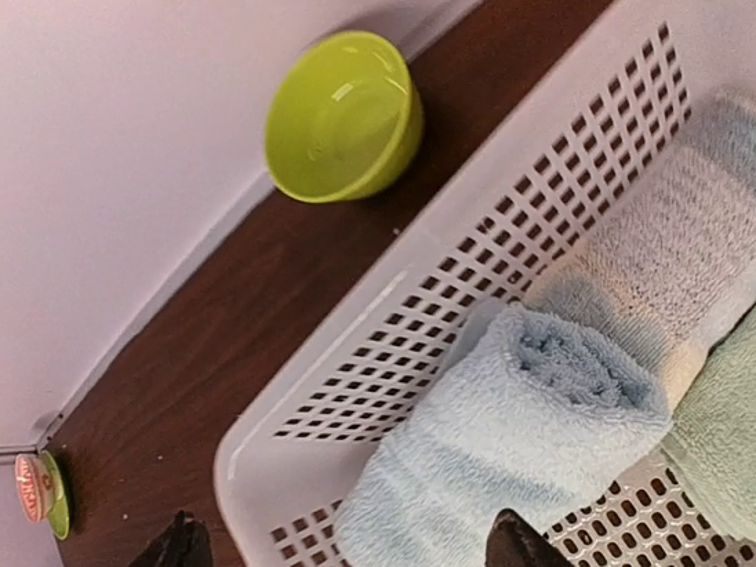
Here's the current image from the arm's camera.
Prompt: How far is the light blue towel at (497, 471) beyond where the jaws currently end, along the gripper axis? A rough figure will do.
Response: Around 6 cm forward.

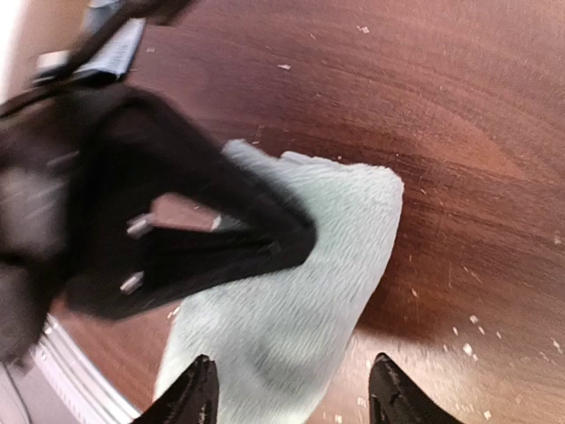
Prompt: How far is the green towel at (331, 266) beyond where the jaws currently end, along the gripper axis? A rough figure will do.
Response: Around 3 cm forward.

